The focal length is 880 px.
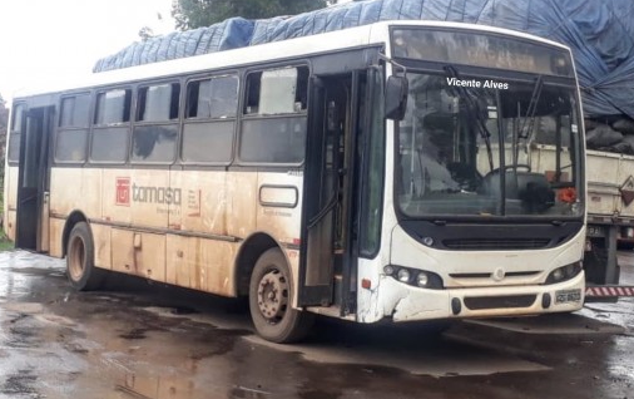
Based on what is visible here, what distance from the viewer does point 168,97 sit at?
35.7ft

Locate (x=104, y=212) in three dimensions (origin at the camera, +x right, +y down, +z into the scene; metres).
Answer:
(-2.94, 0.18, 12.17)

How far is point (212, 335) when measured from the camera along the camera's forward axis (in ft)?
30.8

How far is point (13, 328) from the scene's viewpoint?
944 centimetres

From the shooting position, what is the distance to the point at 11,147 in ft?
49.0

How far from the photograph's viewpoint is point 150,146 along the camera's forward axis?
36.6 ft

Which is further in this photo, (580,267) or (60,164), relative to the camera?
(60,164)

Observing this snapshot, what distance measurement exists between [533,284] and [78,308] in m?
5.86

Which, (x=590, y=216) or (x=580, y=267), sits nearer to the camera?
(x=580, y=267)

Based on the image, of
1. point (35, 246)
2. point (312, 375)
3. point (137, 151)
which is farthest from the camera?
point (35, 246)

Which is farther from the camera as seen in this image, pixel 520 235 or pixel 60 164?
pixel 60 164

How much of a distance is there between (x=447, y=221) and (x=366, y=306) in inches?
40.9

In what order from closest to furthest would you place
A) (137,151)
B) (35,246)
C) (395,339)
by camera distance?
(395,339)
(137,151)
(35,246)

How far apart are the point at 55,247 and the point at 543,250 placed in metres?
8.00

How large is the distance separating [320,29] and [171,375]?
607cm

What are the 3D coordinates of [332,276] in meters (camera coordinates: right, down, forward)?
(0.15, 0.73, 8.39)

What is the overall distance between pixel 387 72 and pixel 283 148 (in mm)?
1604

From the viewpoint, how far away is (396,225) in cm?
763

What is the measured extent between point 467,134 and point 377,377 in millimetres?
2303

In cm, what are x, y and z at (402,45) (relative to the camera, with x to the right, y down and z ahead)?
(76, -137, 785)

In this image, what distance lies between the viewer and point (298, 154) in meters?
8.62

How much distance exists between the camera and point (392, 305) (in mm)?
7623

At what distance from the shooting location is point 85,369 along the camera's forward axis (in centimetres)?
764
